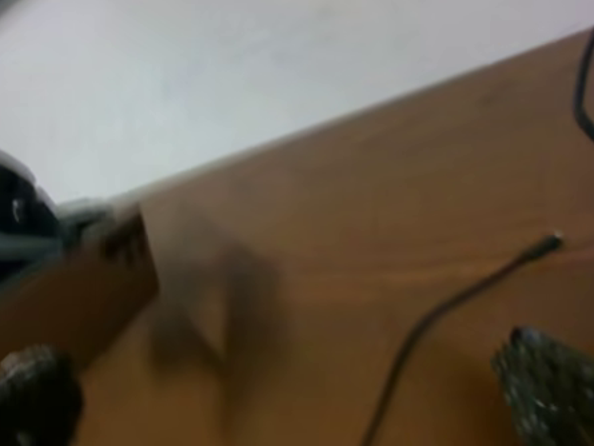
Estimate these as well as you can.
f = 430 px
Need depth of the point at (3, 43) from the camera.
The camera sees the point at (3, 43) at a depth of 26.4 inches.
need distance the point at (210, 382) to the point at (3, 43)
A straight line from the point at (210, 382) to the point at (3, 43) would be 26.4 inches long.
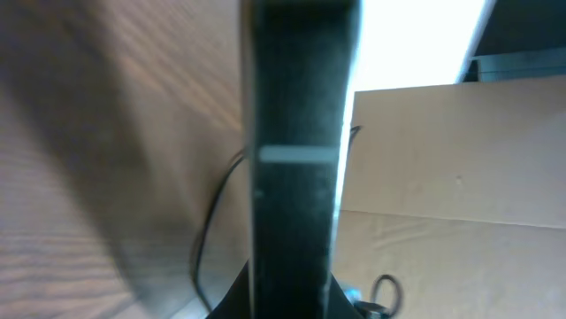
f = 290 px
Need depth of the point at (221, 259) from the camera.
The camera sees the point at (221, 259) at a depth of 14.5 inches.
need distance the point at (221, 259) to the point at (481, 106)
A straight line from the point at (221, 259) to the point at (481, 106) would be 33.0 inches long.
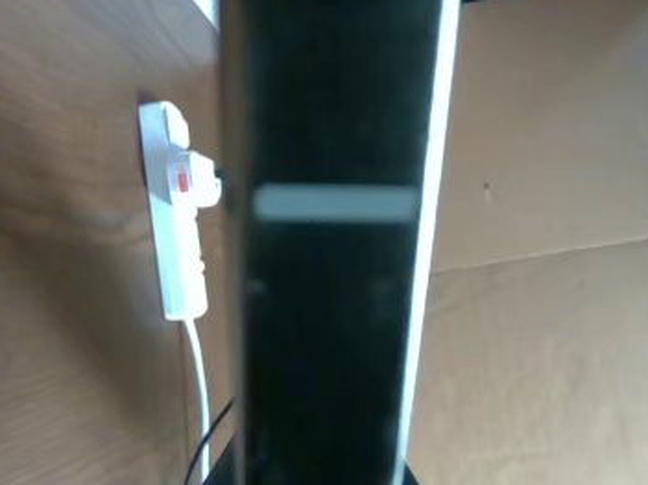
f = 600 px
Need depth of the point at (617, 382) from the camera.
The camera sees the point at (617, 382) at a depth of 35.5 inches.
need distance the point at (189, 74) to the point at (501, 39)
A straight line from the point at (189, 74) to the point at (501, 39) would be 19.7 inches long.
